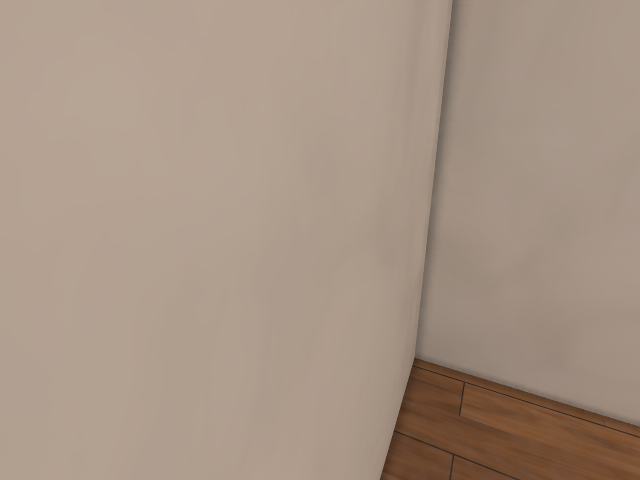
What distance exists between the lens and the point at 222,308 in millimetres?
211

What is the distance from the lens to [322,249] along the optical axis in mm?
337

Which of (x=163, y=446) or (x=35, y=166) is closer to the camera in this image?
(x=35, y=166)

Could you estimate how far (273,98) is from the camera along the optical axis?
219 millimetres

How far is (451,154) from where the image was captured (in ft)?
3.048

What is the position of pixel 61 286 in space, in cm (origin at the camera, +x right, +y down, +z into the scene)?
(-9.1, 1.6, 12.4)

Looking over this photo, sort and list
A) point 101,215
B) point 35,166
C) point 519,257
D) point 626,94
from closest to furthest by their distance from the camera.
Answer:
point 35,166 < point 101,215 < point 626,94 < point 519,257

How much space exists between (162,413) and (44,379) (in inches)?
2.79

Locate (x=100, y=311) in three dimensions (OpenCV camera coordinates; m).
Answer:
(-0.086, 0.028, 0.139)

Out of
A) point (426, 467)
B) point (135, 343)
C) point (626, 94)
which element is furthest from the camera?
point (426, 467)

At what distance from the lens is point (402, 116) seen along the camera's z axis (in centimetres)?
53.0

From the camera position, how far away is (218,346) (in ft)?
0.702

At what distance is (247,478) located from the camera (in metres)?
0.281

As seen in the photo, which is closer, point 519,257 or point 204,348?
point 204,348

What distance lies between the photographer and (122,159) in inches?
5.35

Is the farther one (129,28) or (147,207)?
(147,207)

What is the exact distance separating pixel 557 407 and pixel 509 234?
0.733 metres

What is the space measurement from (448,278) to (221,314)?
106.9 cm

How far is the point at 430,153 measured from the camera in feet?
2.793

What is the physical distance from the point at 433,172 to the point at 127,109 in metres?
0.923

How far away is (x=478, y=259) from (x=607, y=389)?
62.5 cm

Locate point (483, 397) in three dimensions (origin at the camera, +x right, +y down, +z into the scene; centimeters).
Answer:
(60.4, 58.2, 130.4)

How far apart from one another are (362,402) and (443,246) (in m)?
0.614
